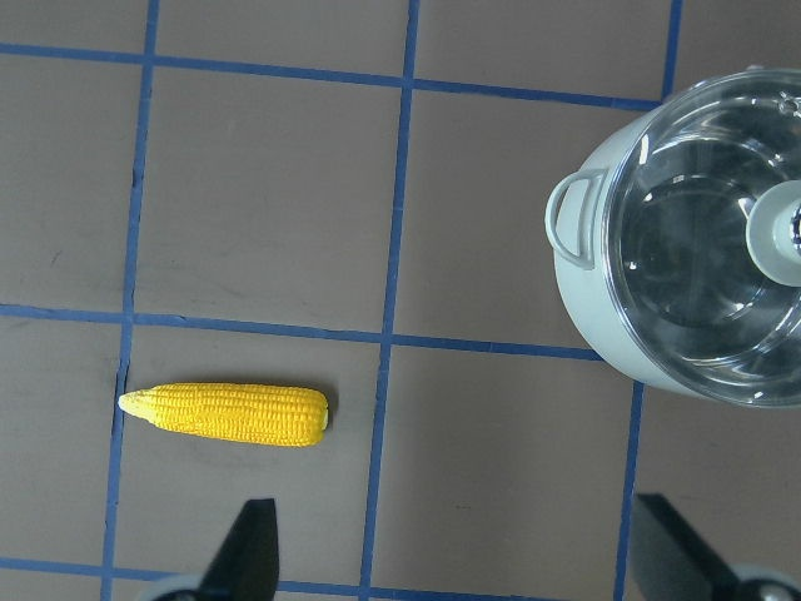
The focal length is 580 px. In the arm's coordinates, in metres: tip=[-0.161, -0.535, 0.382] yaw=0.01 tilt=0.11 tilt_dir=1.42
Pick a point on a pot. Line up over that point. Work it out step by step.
Pot: pixel (673, 228)
Going straight down, the gripper lands at: (411, 364)
Offset right in the image ≈ 0.227 m
Offset up in the image ≈ 0.120 m
Image right, in the arm's axes = (cos(yaw), sin(yaw)) = (cos(0.01), sin(0.01)) = (1.000, 0.010)
Image up, in the arm's axes = (-sin(yaw), cos(yaw)) = (-0.010, 1.000)
Move = offset right * image right + offset up * image up = 0.227 * (1.000, 0.010) + 0.120 * (-0.010, 1.000) = (0.226, 0.122) m
Goal = tip + move = (-0.161, -0.535) + (0.226, 0.122) = (0.065, -0.413) m
Length of the move = sqrt(0.226^2 + 0.122^2) = 0.257 m
Lined up before the move (within 0.02 m)? 0.257 >= 0.02, so no
